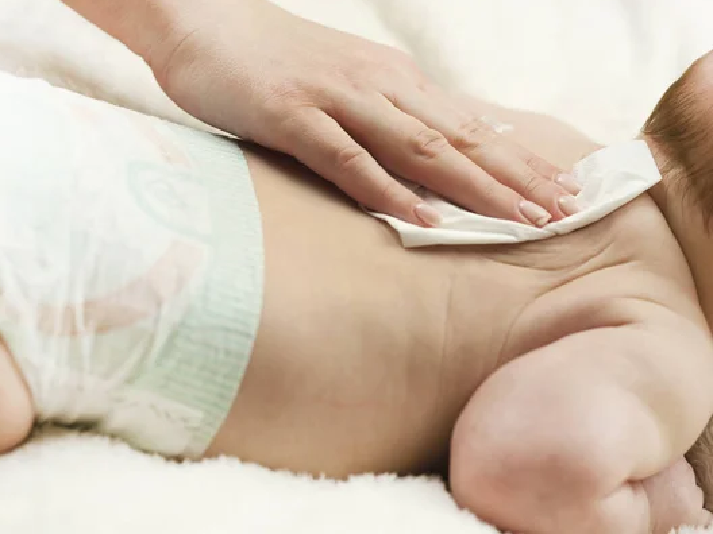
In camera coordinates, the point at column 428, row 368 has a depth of 513 millimetres.
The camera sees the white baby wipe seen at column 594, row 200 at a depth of 542 millimetres.
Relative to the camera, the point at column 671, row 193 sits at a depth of 548 millimetres.
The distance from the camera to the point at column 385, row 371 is 504 millimetres.
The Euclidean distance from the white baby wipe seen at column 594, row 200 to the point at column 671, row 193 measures 33 millimetres.
